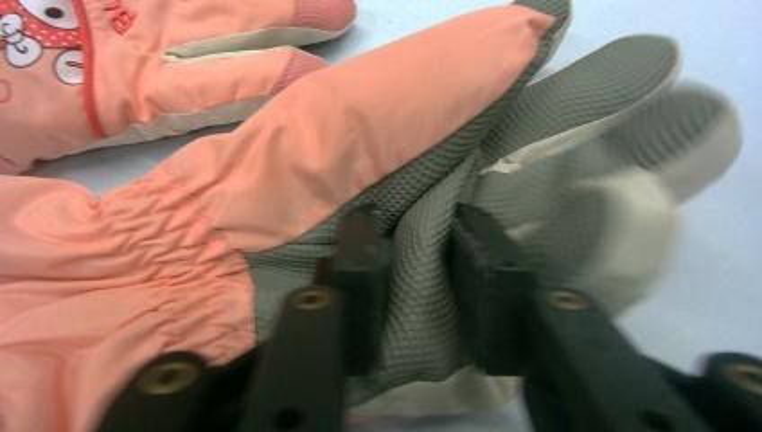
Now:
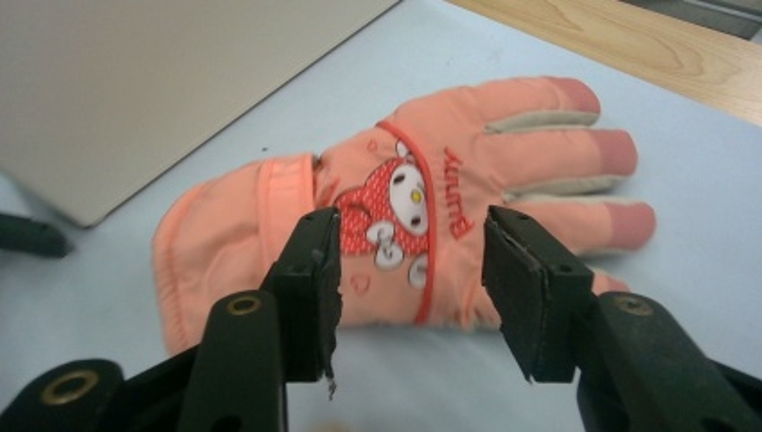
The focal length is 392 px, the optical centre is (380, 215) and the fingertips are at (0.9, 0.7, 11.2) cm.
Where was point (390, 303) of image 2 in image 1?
[46, 106]
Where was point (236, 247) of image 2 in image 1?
out of view
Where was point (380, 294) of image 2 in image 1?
[27, 96]
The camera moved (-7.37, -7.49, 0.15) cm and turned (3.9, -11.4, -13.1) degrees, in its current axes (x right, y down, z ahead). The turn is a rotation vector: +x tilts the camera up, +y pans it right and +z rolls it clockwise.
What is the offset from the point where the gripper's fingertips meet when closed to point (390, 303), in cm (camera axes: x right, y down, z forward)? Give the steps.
Same point in image 1: (46, 106)
Lens distortion: small
With the camera's turn undone = (46, 106) rotated by (-3.9, 11.4, 13.1) degrees = (191, 92)
Shift in y = 92 - 303 = -211 px
Pixels from centre = 92 - 215 = -123 px
Depth = (focal length × move down - pixels from centre × move ahead) / shift = (392 × (-7.49) - (-123) × 0.15) / (-211) = (-2936.08 - (-18.45)) / (-211) = -2917.63 / (-211) = 13.8 cm
Right of the camera = (x - centre x) × depth / focal length = (390 - 380) × 13.8 / 392 = 0.4 cm
Down from the camera = (y - centre y) × depth / focal length = (303 - 215) × 13.8 / 392 = 3.1 cm
Offset = (right, down, depth) - fingertips = (0.4, 3.1, 13.8) - (0.9, 0.7, 11.2) = (-0.5, 2.4, 2.6) cm
If I closed now, would that point be between the fingertips? no
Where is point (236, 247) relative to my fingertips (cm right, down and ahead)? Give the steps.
Same point in image 1: out of view, so can't triangulate
Depth ≈ 15.5 cm
Right of the camera = (x - centre x) × depth / focal length = (236 - 380) × 15.5 / 392 = -5.7 cm
Down from the camera = (y - centre y) × depth / focal length = (247 - 215) × 15.5 / 392 = 1.3 cm
Offset = (right, down, depth) - fingertips = (-5.7, 1.3, 15.5) - (0.9, 0.7, 11.2) = (-6.6, 0.6, 4.3) cm
If I closed now, would that point be between the fingertips? no
